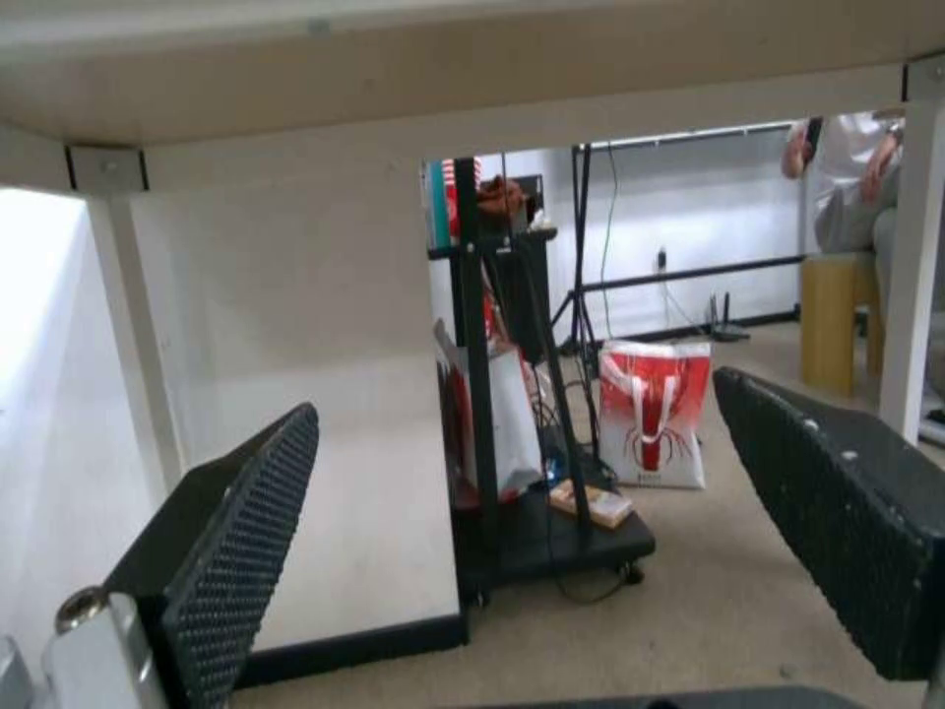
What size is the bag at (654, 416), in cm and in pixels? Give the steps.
Real size ≈ 26.2 cm
Edges: (600, 416), (699, 416)
Size in the image = 699 − 600 = 99 px
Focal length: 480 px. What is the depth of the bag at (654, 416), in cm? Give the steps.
Depth = focal length × real size ÷ size in the image = 480 × 26.2 ÷ 99 = 127.0 cm
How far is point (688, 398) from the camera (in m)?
1.305
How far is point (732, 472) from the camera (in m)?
1.415
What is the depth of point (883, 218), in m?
1.650
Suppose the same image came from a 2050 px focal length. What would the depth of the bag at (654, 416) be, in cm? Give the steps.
Depth = focal length × real size ÷ size in the image = 2050 × 26.2 ÷ 99 = 542.5 cm
